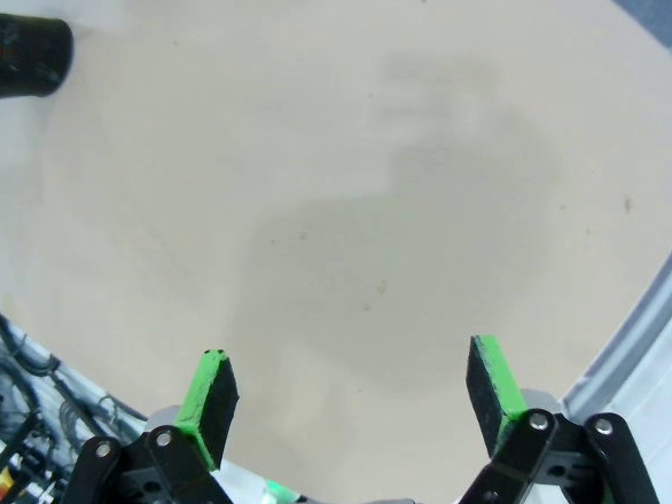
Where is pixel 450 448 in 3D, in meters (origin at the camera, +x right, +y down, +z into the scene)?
(0.120, 0.207, 0.395)

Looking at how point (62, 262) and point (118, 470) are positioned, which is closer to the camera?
point (118, 470)

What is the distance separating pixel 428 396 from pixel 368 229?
0.571ft

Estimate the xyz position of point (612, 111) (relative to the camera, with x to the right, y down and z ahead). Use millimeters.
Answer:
(226, -117, 275)

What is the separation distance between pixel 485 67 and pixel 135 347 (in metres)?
0.418

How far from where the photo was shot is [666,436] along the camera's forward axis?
83.5 cm

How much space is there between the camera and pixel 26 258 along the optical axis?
1.245ft

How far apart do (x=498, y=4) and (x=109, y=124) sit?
33.9 cm

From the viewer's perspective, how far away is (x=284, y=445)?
415 millimetres

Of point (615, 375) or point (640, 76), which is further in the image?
point (615, 375)

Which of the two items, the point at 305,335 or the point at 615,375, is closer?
the point at 305,335

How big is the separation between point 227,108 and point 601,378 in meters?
1.450

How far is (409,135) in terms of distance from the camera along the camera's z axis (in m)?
0.303

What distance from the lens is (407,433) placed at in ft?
1.288

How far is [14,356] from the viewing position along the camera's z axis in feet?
1.961

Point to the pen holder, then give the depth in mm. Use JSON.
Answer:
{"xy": [29, 48], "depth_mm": 250}

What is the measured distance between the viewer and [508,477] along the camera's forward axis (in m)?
0.070

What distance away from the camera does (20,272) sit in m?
0.387
